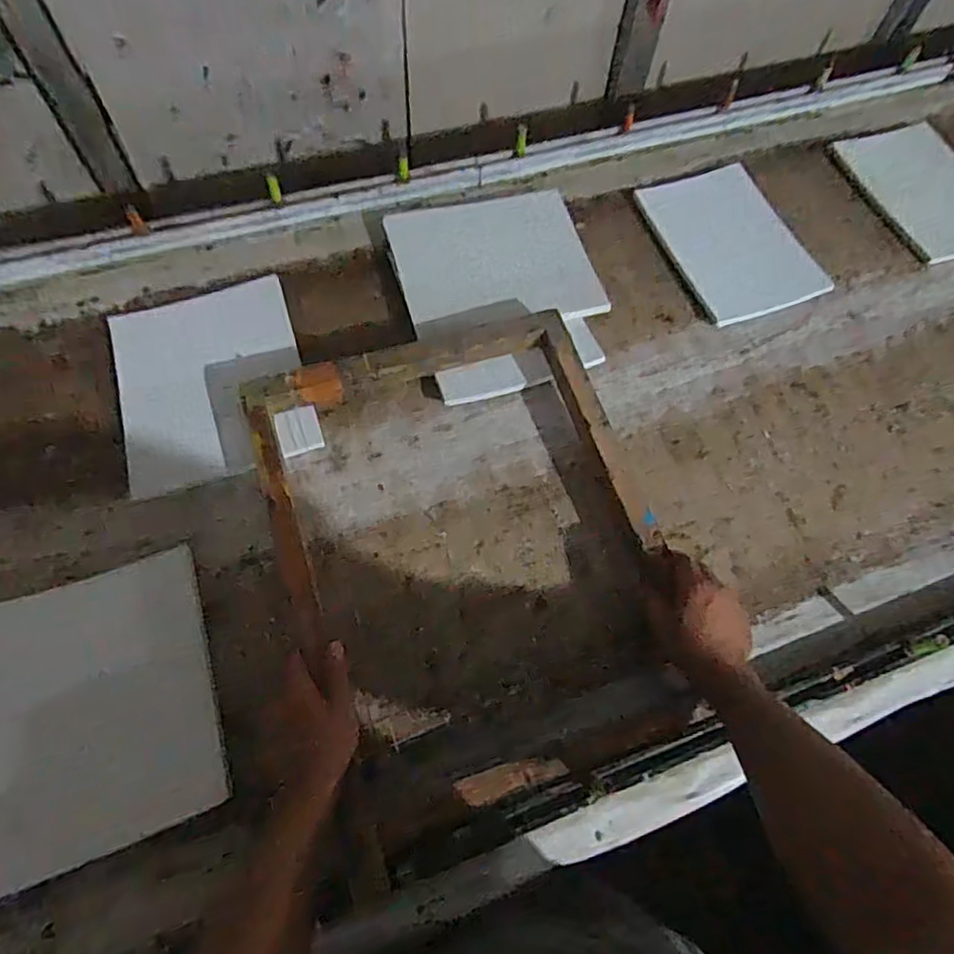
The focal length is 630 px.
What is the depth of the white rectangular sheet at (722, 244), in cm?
94.2
